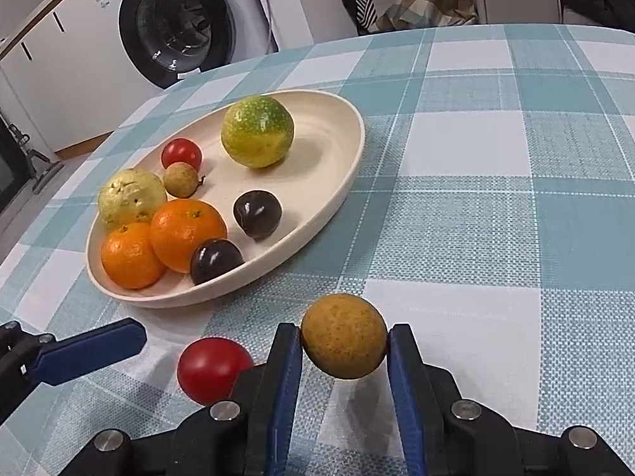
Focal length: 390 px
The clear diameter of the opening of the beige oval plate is 0.19 meters.
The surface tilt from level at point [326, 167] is 8 deg.
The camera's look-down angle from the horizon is 42 deg.
